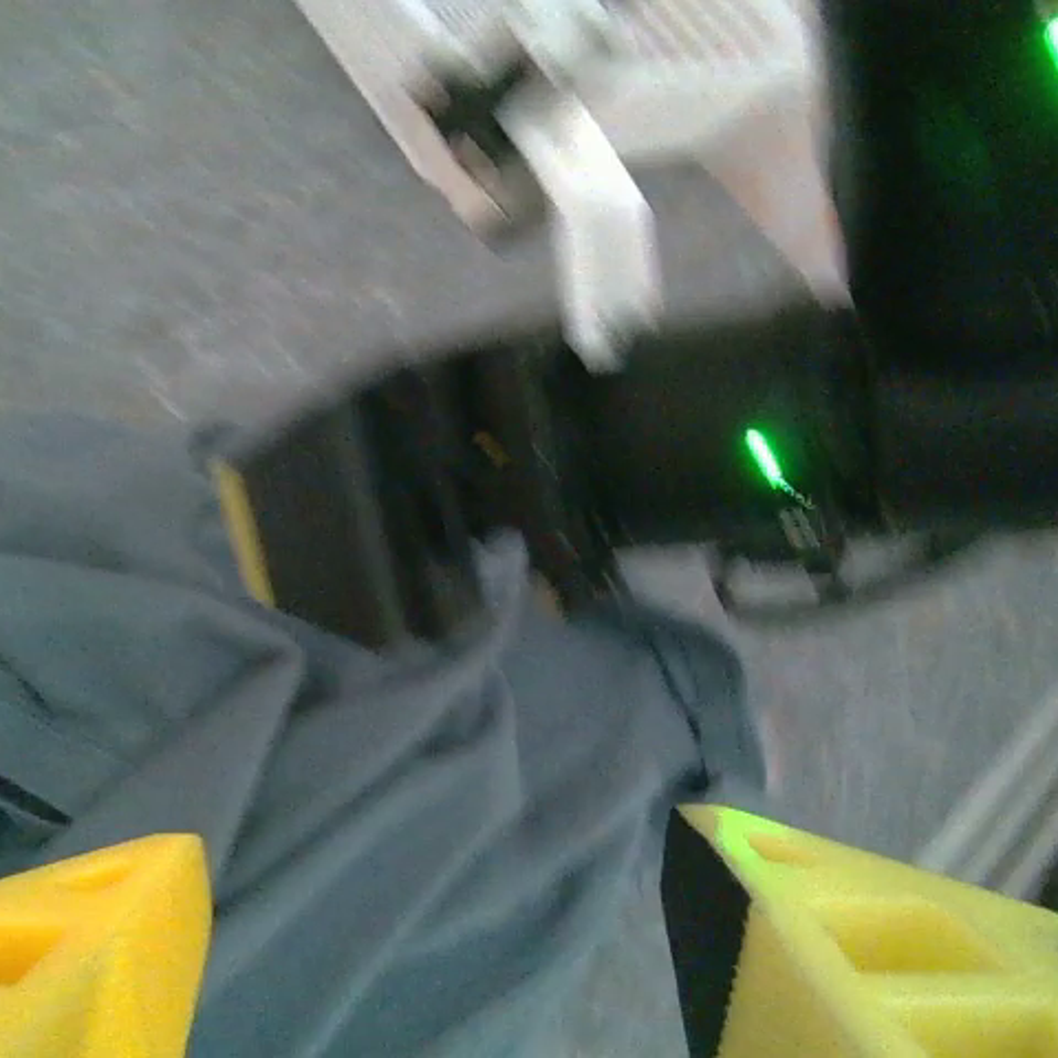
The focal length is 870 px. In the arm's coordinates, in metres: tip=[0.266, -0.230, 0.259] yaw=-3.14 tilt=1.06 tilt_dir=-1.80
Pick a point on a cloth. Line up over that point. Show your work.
Cloth: at (27, 673)
Going straight down, the gripper lands at: (162, 1002)
Offset right in the image ≈ -0.063 m
Offset up in the image ≈ 0.094 m
Image right, in the arm's axes = (cos(yaw), sin(yaw)) = (cos(-3.14), sin(-3.14)) = (-1.000, -0.002)
Image up, in the arm's axes = (-sin(yaw), cos(yaw)) = (0.002, -1.000)
Move = offset right × image right + offset up × image up = -0.063 × (-1.000, -0.002) + 0.094 × (0.002, -1.000) = (0.063, -0.094) m
Goal = tip + move = (0.266, -0.230) + (0.063, -0.094) = (0.329, -0.324) m
Distance to move = √(0.063² + (-0.094)²) = 0.113 m
Lined up already (within 0.02 m)? 0.113 ≥ 0.02, so no
